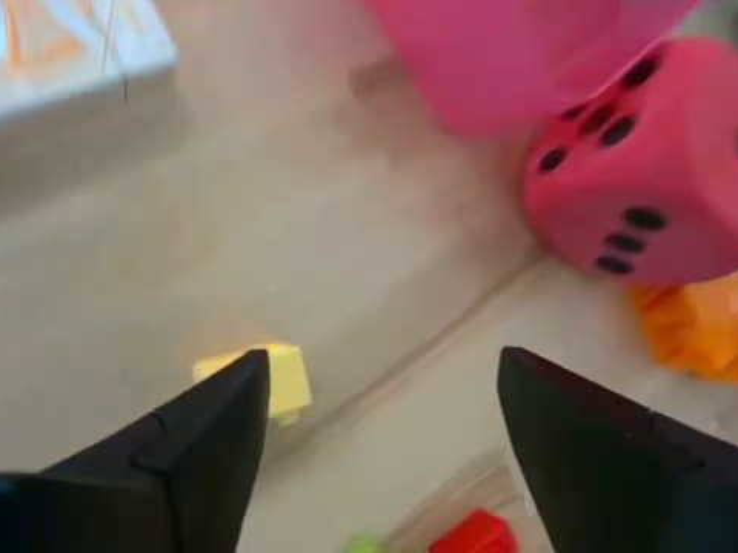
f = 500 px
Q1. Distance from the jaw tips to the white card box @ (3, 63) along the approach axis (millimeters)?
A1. approx. 63mm

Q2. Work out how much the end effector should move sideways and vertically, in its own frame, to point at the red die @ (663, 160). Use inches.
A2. 4.2in right; 1.4in up

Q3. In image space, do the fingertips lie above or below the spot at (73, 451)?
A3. above

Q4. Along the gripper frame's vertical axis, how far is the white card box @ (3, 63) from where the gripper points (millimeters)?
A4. 66mm up

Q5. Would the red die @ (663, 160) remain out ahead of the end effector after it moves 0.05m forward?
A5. yep

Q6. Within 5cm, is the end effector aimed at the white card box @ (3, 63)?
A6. nope

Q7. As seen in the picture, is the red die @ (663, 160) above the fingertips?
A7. yep

